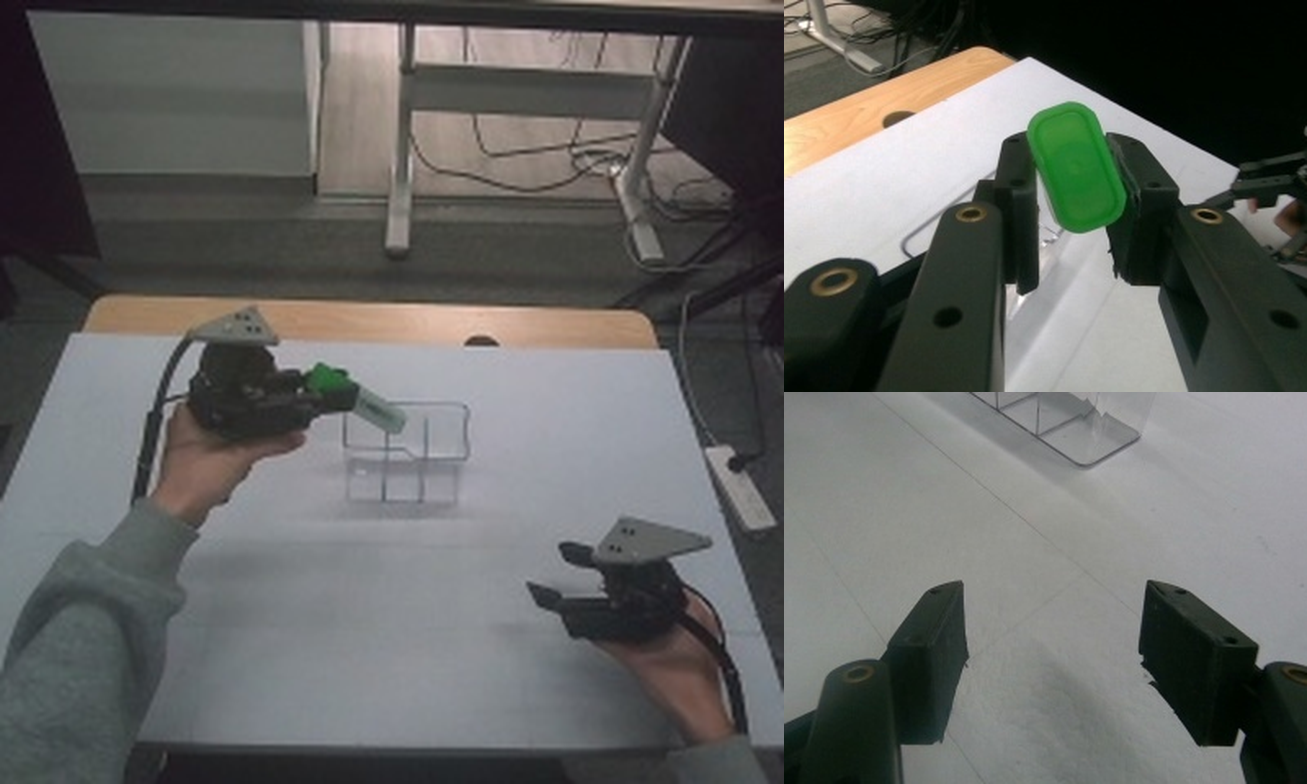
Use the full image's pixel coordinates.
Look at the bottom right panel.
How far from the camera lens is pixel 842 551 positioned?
0.17 metres

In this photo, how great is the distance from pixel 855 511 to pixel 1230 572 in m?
0.20

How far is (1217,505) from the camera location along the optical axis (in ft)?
0.68

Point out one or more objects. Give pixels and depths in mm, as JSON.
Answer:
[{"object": "box", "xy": [1069, 425], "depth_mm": 240}]

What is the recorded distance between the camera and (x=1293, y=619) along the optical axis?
0.552 feet

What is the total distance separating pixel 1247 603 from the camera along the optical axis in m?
0.17

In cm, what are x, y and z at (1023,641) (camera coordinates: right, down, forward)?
(-1.0, 2.3, 15.3)

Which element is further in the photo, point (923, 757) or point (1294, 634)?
point (1294, 634)

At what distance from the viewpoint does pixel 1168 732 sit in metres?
0.14

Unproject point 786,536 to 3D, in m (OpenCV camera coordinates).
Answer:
(-0.135, -0.027, 0.175)

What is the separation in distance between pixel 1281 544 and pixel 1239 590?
0.143ft

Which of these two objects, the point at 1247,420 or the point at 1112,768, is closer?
the point at 1112,768

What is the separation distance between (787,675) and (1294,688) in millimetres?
165

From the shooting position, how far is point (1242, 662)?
2.78 inches

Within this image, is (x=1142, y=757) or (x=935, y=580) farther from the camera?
(x=935, y=580)

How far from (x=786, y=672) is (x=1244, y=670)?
0.523 feet

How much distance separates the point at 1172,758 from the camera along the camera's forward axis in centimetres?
13.2

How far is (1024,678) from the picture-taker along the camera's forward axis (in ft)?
0.47
